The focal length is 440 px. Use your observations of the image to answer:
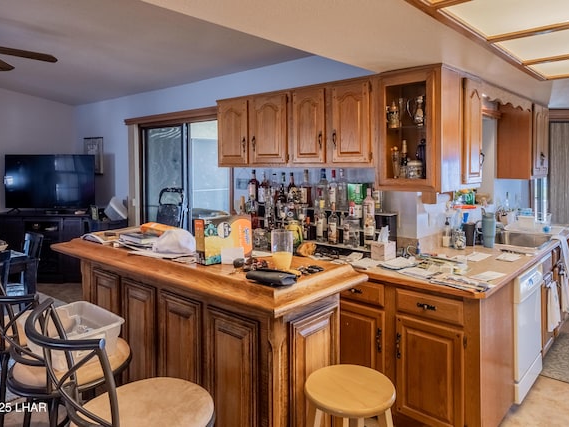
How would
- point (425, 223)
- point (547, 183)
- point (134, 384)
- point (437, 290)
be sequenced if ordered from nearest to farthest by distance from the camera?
point (134, 384) < point (437, 290) < point (425, 223) < point (547, 183)

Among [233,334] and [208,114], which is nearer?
[233,334]

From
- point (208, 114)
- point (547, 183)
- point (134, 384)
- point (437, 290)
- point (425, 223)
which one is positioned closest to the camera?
point (134, 384)

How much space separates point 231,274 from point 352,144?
153cm

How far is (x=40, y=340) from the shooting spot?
4.09 ft

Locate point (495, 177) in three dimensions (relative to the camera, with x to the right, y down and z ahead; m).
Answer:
(2.04, -0.35, 4.21)

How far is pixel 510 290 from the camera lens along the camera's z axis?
2647 millimetres

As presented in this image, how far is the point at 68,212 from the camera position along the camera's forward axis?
6.04 metres

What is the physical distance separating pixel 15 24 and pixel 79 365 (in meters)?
3.39

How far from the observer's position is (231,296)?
1648mm

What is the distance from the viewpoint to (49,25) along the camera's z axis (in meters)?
3.50

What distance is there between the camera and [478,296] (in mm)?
2208

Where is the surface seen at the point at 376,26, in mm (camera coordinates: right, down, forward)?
(419, -850, 1992)

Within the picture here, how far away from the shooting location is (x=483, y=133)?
414cm

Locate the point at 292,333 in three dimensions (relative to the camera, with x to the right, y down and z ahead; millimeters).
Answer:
(31, 462, 1694)

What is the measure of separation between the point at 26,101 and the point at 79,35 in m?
3.29

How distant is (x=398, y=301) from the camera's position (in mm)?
2545

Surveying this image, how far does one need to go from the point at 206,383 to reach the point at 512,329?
6.26 feet

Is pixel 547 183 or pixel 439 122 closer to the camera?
pixel 439 122

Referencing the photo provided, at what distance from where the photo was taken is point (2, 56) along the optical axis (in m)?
4.63

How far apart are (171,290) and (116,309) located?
513 millimetres

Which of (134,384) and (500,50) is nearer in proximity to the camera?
(134,384)

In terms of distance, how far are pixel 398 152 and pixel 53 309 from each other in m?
2.22
